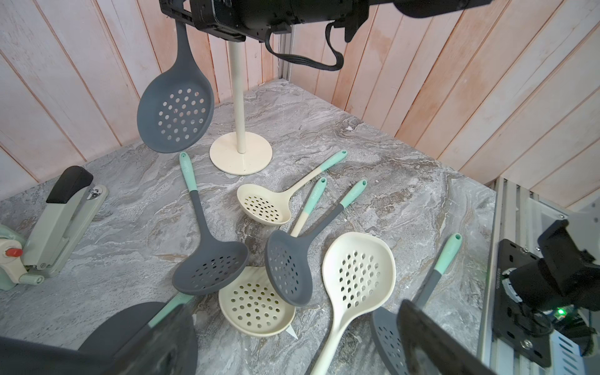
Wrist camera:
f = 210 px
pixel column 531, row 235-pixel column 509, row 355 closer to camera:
pixel column 509, row 355
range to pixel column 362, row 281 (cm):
31.2
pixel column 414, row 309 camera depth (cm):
8.6
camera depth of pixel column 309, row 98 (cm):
67.2
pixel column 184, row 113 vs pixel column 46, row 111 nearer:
pixel column 184, row 113
